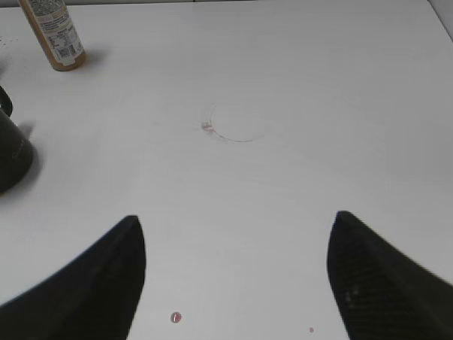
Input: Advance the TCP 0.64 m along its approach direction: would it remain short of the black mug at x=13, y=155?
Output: No
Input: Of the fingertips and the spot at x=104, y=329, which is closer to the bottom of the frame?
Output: The spot at x=104, y=329
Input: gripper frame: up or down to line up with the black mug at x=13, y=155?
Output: Down
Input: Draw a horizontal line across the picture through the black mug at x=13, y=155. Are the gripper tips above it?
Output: No
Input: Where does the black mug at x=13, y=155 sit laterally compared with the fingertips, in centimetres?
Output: Left by 22.7 cm
